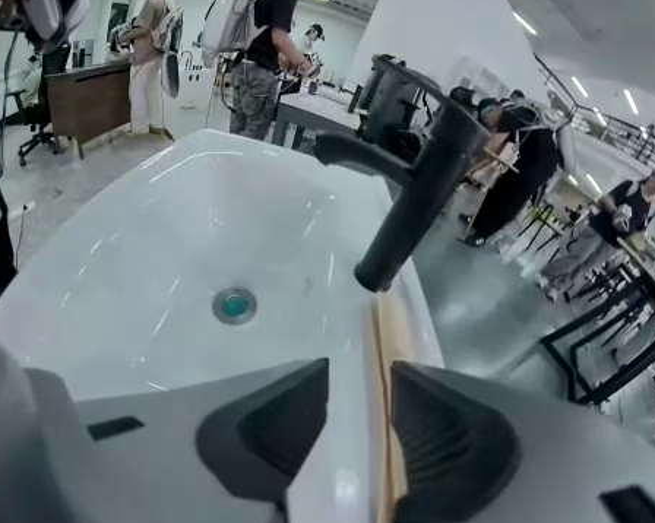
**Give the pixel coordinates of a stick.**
(382, 374)

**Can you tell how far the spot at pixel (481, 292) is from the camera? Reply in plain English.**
The distance from the camera to the spot at pixel (481, 292) is 113.8 cm.

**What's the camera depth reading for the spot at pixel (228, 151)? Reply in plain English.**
The distance between the lens and the spot at pixel (228, 151) is 36.6 cm.

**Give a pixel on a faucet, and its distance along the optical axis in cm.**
(418, 199), 16.2 cm

